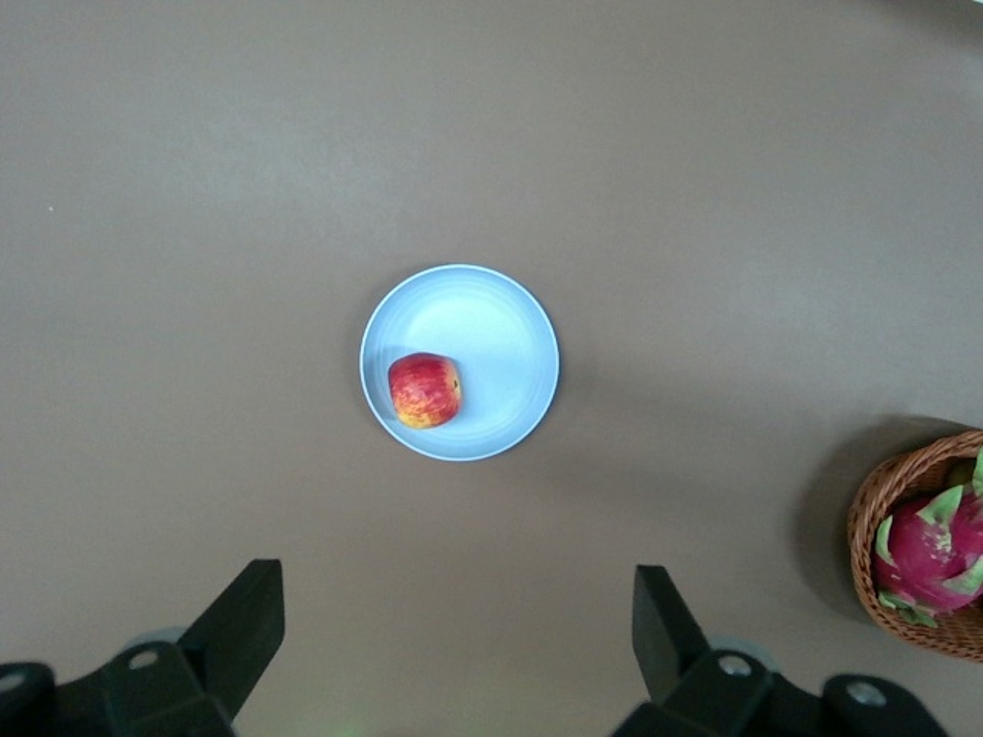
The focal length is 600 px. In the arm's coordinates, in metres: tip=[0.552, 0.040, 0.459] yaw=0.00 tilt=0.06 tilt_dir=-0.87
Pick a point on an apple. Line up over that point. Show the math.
Apple: pixel (424, 384)
Spot straight below the gripper: (469, 376)
Offset right in the picture ≈ -0.041 m
Offset up in the picture ≈ 0.002 m
Picture right, in the arm's axes = (cos(yaw), sin(yaw)) = (cos(0.00), sin(0.00)) = (1.000, 0.000)
Picture up, in the arm's axes = (-sin(yaw), cos(yaw)) = (0.000, 1.000)
Move = offset right · picture right + offset up · picture up = -0.041 · (1.000, 0.000) + 0.002 · (0.000, 1.000) = (-0.041, 0.002) m
Target = tip + move = (0.552, 0.040) + (-0.041, 0.002) = (0.511, 0.042) m
Length of the move = √((-0.041)² + 0.002²) = 0.041 m
Lined up before moving (within 0.02 m)? 0.041 ≥ 0.02, so no
